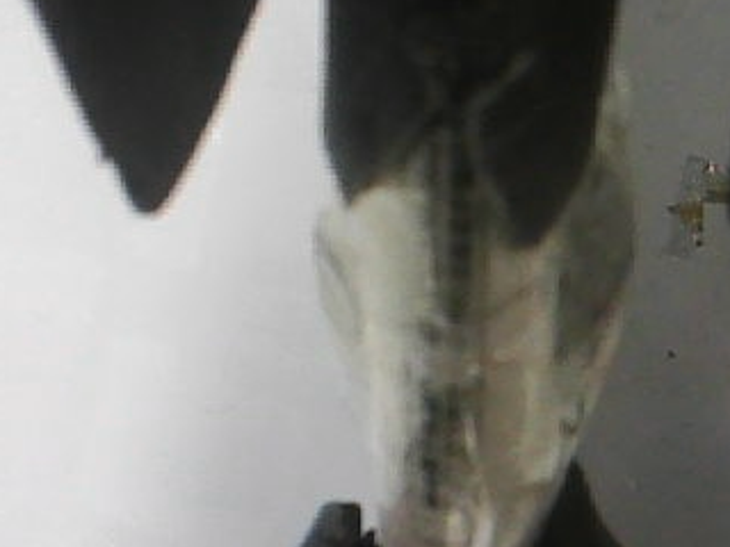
Pixel [708, 441]: less than 450 millimeters from camera?

no

How far from the camera would you say pixel [366, 5] is?

75 millimeters

I want to know how far pixel [696, 217] is from pixel [350, 518].

992 millimeters

What is the distance between pixel [660, 518] and pixel [537, 3], measured point to point?

1005 millimeters

What is the distance between the camera and pixel [393, 427]?

95 millimeters

Need the farther of pixel [350, 518] and pixel [696, 217] from the camera.

pixel [696, 217]

What's the camera depth reading for pixel [660, 518]?

1011 millimeters

How much is the distance from pixel [393, 427] to pixel [366, 5]?

37 millimeters

